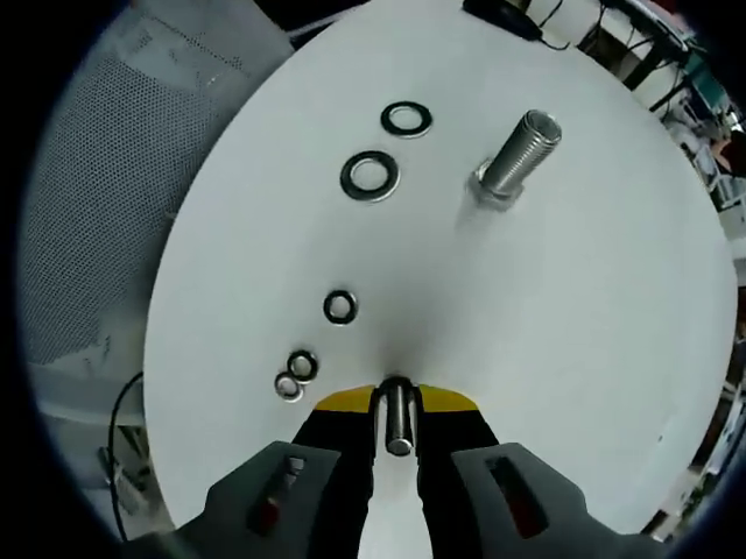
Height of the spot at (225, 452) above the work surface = 0.0cm.
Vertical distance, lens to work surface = 13.4cm.
